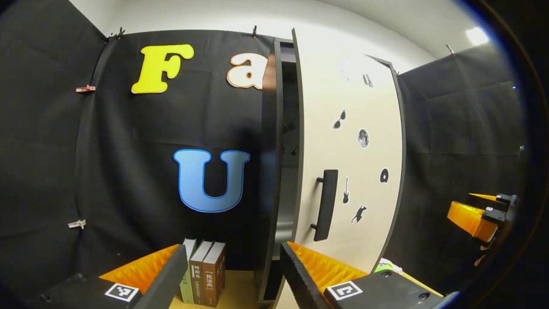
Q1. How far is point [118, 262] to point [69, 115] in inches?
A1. Around 32.9 inches

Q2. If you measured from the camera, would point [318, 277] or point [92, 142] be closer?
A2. Point [318, 277]

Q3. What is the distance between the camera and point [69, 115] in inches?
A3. Around 17.3 inches

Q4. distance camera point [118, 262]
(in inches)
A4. Around 22.8 inches

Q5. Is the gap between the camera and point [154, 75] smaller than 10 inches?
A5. Nope

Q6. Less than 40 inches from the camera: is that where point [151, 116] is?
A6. Yep

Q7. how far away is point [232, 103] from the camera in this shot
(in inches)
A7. Around 33.3 inches

